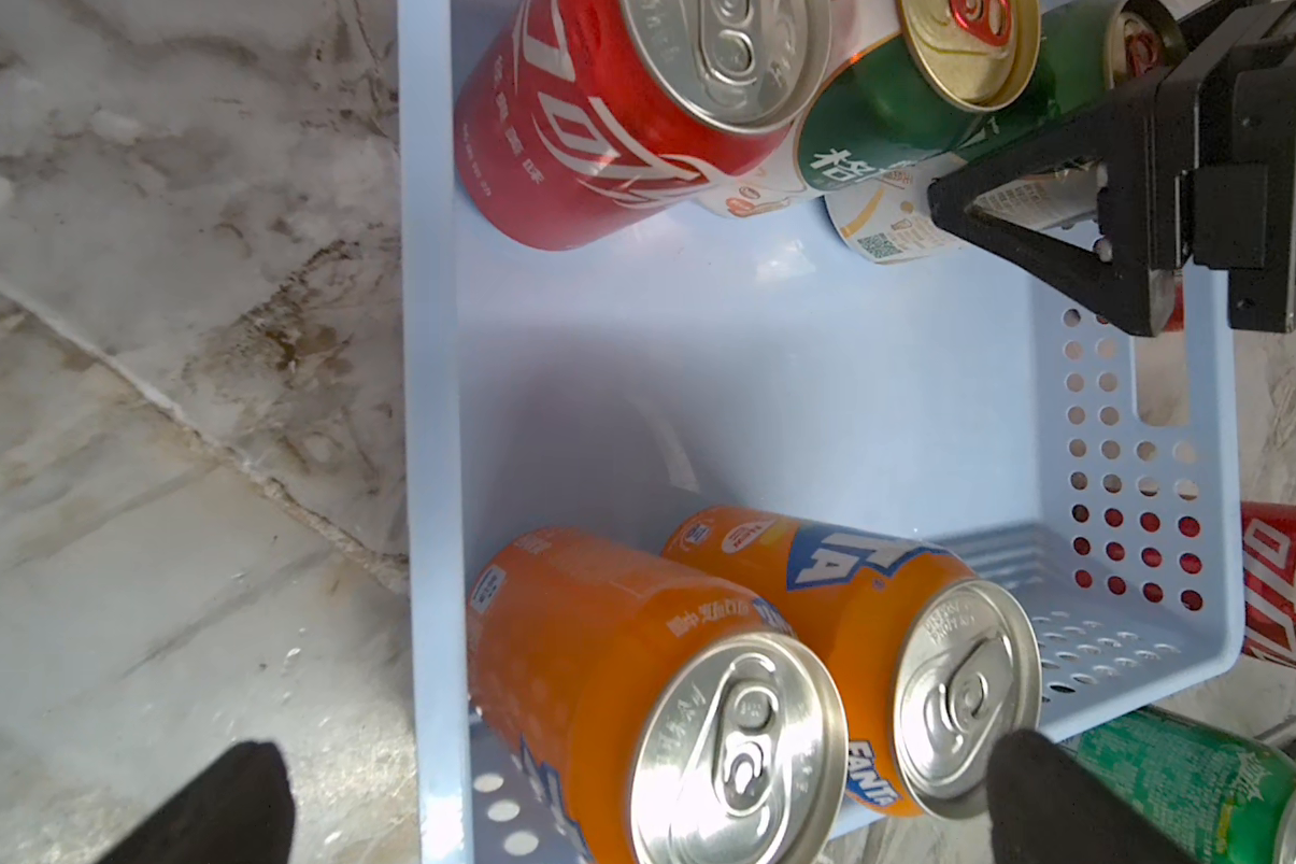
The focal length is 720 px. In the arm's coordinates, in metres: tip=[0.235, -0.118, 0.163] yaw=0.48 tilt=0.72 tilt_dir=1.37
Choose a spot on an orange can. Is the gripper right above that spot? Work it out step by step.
Orange can: at (659, 705)
Where the gripper would land: (404, 570)
Error right in the image ~ 0.026 m
Error up in the image ~ -0.008 m
Image right, in the arm's axes = (cos(yaw), sin(yaw)) = (cos(0.48), sin(0.48)) = (0.887, 0.462)
Image up, in the arm's axes = (-sin(yaw), cos(yaw)) = (-0.462, 0.887)
Move = error right * image right + error up * image up = 0.026 * (0.887, 0.462) + (-0.008) * (-0.462, 0.887) = (0.027, 0.005) m
Target = tip + move = (0.235, -0.118) + (0.027, 0.005) = (0.262, -0.113) m
Length of the move = sqrt(0.027**2 + 0.005**2) = 0.027 m
Lined up (within 0.02 m)? 0.027 >= 0.02, so no
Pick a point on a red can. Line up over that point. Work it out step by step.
Red can: at (652, 69)
Where the gripper would land: (404, 570)
Error right in the image ~ 0.022 m
Error up in the image ~ 0.108 m
Image right, in the arm's axes = (cos(yaw), sin(yaw)) = (cos(0.48), sin(0.48)) = (0.887, 0.462)
Image up, in the arm's axes = (-sin(yaw), cos(yaw)) = (-0.462, 0.887)
Move = error right * image right + error up * image up = 0.022 * (0.887, 0.462) + 0.108 * (-0.462, 0.887) = (-0.030, 0.106) m
Target = tip + move = (0.235, -0.118) + (-0.030, 0.106) = (0.205, -0.012) m
Length of the move = sqrt((-0.030)**2 + 0.106**2) = 0.110 m
Lined up before the move (within 0.02 m)? 0.110 >= 0.02, so no
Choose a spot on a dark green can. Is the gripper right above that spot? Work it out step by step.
Dark green can: at (1211, 785)
Where the gripper would land: (404, 570)
Error right in the image ~ 0.278 m
Error up in the image ~ -0.086 m
Image right, in the arm's axes = (cos(yaw), sin(yaw)) = (cos(0.48), sin(0.48)) = (0.887, 0.462)
Image up, in the arm's axes = (-sin(yaw), cos(yaw)) = (-0.462, 0.887)
Move = error right * image right + error up * image up = 0.278 * (0.887, 0.462) + (-0.086) * (-0.462, 0.887) = (0.286, 0.052) m
Target = tip + move = (0.235, -0.118) + (0.286, 0.052) = (0.521, -0.066) m
Length of the move = sqrt(0.286**2 + 0.052**2) = 0.291 m
Lined up (within 0.02 m)? 0.291 >= 0.02, so no
